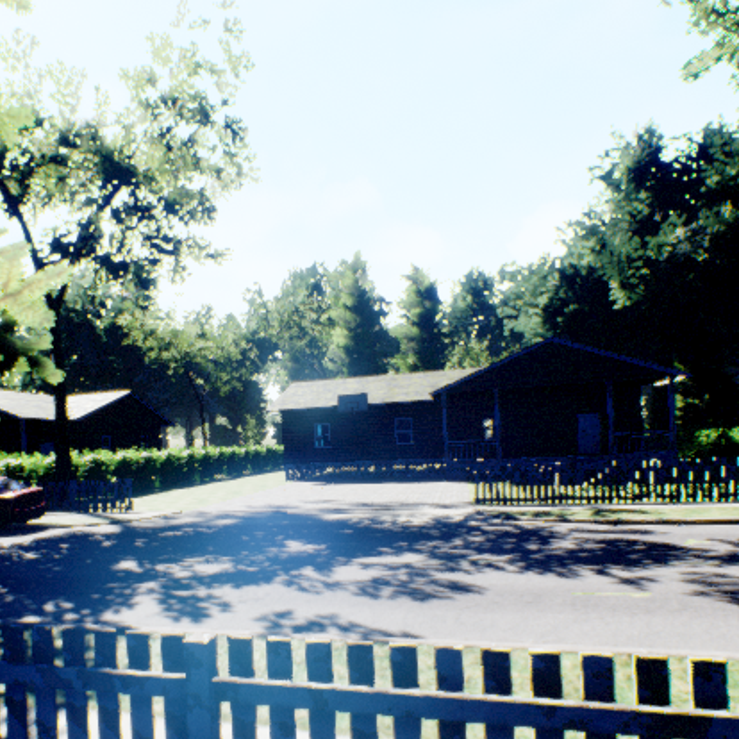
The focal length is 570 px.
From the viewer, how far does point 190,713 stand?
7.98 feet

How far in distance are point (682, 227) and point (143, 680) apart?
4801 cm

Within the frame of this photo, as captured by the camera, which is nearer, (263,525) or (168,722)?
(168,722)

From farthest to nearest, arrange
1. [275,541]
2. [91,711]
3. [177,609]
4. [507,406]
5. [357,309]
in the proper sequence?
1. [357,309]
2. [507,406]
3. [275,541]
4. [177,609]
5. [91,711]

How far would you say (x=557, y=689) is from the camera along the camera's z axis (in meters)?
2.32

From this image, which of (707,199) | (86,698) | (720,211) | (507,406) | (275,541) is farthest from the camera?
(707,199)

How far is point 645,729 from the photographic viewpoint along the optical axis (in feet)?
7.30

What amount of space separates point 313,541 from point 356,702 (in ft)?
34.2

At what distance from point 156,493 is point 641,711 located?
3011 cm

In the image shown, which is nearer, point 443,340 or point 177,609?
point 177,609

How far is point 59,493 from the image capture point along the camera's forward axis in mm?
19988

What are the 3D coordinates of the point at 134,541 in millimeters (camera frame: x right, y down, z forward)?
(-5822, 4282, 13075)

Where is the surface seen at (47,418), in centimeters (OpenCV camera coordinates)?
(-1835, 281, 3029)

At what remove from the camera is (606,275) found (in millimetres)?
42323

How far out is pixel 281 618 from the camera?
6895mm

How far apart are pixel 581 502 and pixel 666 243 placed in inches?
1093

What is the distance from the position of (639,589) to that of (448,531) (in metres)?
5.73

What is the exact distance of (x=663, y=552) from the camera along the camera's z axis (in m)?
10.5

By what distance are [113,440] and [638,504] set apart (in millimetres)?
32583

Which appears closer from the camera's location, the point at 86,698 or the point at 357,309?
the point at 86,698

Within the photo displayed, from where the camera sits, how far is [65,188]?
71.7 feet

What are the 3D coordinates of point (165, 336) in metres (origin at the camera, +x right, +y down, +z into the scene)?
(-27.60, -4.13, 74.88)

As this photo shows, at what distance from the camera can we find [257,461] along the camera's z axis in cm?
4978
